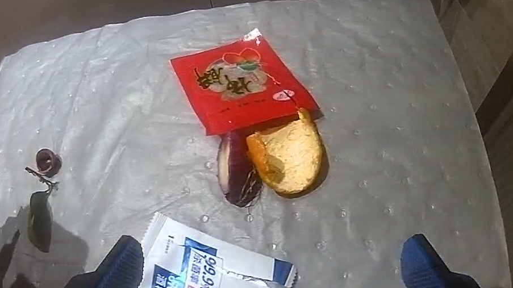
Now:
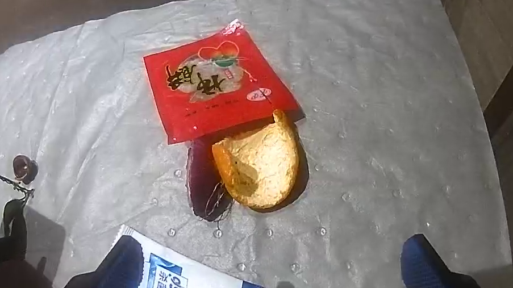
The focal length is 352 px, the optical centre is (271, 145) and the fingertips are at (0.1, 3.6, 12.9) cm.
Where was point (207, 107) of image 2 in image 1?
[238, 104]
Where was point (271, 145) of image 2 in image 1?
[295, 139]
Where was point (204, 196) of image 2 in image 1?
[239, 182]
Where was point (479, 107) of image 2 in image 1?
[472, 110]
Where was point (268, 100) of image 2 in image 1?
[293, 100]
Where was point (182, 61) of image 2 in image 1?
[209, 64]
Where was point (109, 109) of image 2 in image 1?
[136, 106]
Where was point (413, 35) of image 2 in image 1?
[414, 47]
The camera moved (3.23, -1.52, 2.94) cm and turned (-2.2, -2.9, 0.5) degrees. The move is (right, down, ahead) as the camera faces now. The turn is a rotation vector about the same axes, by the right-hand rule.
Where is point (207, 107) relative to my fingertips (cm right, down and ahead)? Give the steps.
Same point in image 1: (238, 104)
Lens distortion: small
Without the rotation = (238, 104) rotated by (2.2, 2.9, -0.5) degrees = (255, 91)
Parallax in x = 255 - 207 = 48 px
Pixels from centre = 255 - 271 = -16 px
Depth = (focal length × move right - pixels from centre × move ahead) / parallax = (352 × 3.23 - (-16) × 2.94) / 48 = (1136.96 - (-47.04)) / 48 = 1184 / 48 = 24.7 cm
Right of the camera = (x - centre x) × depth / focal length = (207 - 271) × 24.7 / 352 = -4.5 cm
Down from the camera = (y - centre y) × depth / focal length = (107 - 145) × 24.7 / 352 = -2.7 cm
From the fingertips = (right, down, depth) - fingertips = (-4.5, -2.7, 24.7) - (0.1, 3.6, 12.9) = (-4.6, -6.3, 11.8) cm
Between the fingers? no
